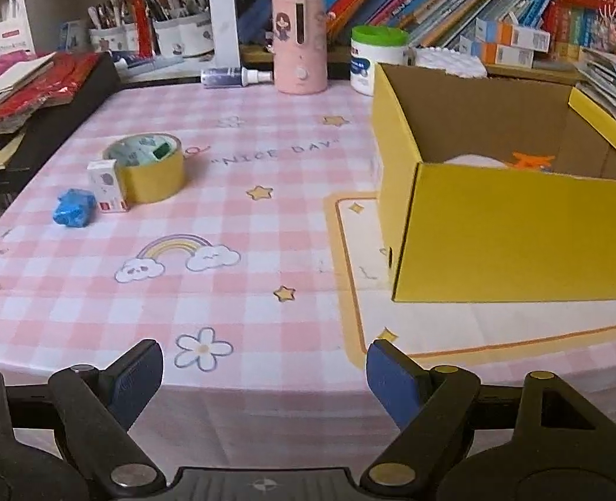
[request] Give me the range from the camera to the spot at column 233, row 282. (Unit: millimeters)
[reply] 340
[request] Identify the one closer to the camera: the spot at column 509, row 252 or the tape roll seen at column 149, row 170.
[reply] spot at column 509, row 252
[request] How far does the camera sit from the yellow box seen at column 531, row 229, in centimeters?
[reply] 27.6
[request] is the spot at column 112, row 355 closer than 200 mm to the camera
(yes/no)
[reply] No.
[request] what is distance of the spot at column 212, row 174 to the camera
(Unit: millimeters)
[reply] 467
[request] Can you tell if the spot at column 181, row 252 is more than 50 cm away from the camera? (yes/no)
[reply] No.
